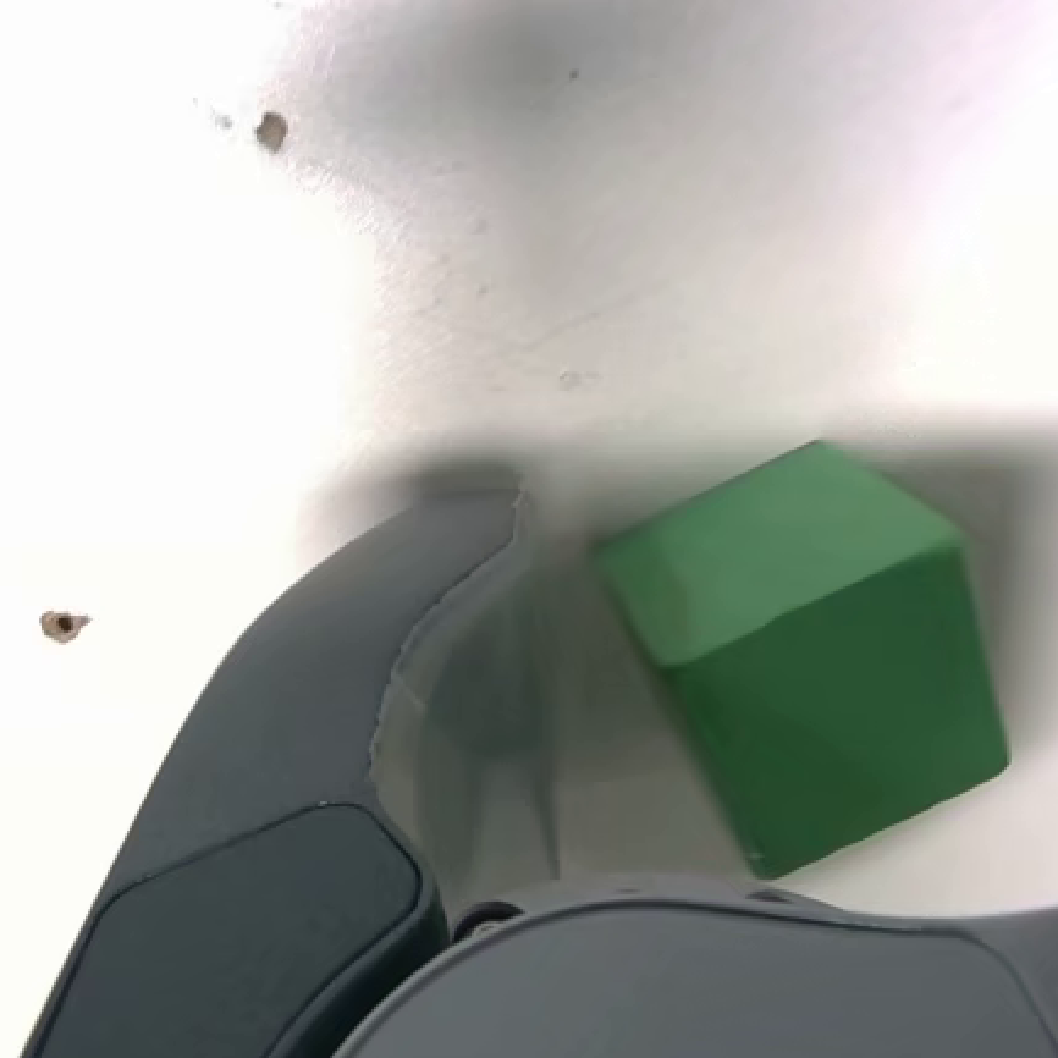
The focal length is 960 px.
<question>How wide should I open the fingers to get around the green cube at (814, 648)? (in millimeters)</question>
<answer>roughly 39 mm</answer>
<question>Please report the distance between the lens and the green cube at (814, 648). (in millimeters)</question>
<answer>roughly 115 mm</answer>
